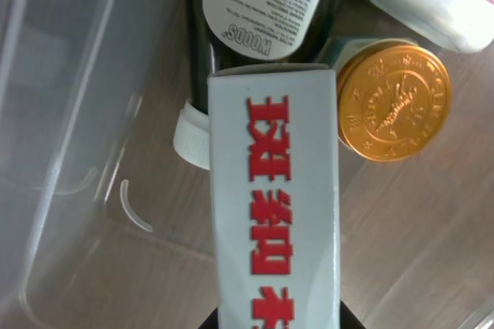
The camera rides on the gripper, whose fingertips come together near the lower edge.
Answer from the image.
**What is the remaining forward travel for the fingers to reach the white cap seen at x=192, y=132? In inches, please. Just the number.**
2.3

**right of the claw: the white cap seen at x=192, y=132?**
Nope.

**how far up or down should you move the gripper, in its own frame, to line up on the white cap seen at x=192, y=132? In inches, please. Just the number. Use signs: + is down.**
-1.4

